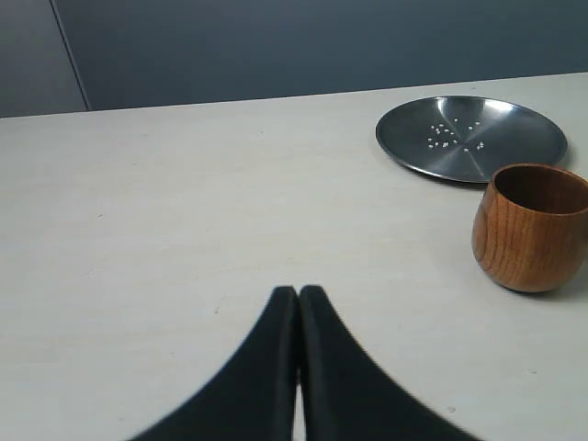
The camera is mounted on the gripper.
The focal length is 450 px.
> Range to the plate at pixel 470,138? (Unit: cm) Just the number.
53.0
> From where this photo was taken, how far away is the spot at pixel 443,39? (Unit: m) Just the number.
0.896
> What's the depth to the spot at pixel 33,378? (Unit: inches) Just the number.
11.9
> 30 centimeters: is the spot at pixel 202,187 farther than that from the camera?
Yep.
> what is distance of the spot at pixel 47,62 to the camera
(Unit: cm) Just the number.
92.5
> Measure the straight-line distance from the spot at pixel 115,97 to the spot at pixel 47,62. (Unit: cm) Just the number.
14.3
